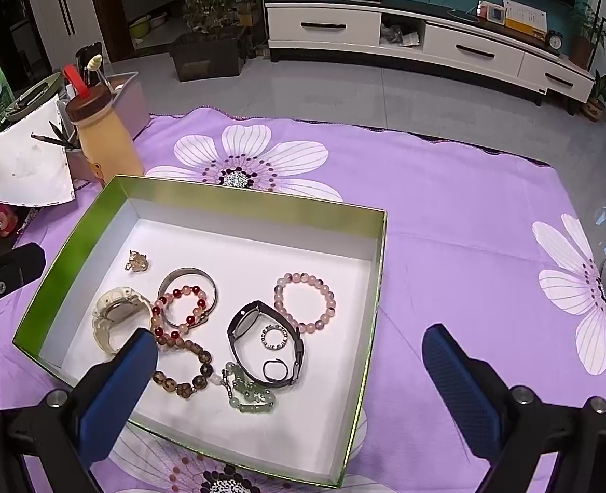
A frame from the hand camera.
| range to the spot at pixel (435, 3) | 1.37 m |
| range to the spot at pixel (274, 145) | 0.42 m |
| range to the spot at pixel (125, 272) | 0.30 m |
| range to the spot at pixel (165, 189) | 0.29 m |
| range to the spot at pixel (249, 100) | 1.37 m |
